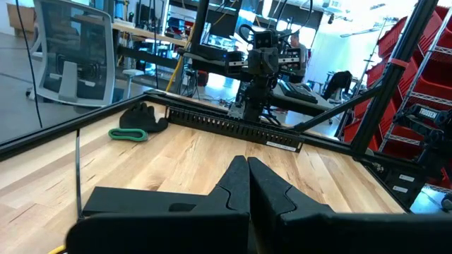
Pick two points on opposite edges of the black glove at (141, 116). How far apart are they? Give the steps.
Real size: about 10.1 cm
Edges: (124, 114), (166, 120)
Apparent size = sqrt((166 - 124)^2 + (120 - 114)^2) = 42 px
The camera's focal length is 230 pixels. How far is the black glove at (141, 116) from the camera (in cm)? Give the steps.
Depth = focal length * real size / apparent size = 230 * 10.1 / 42 = 55.3 cm
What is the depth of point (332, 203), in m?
0.45
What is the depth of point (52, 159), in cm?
36.5
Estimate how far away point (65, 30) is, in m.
1.44
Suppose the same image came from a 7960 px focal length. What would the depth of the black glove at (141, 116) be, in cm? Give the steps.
Depth = focal length * real size / apparent size = 7960 * 10.1 / 42 = 1914.2 cm
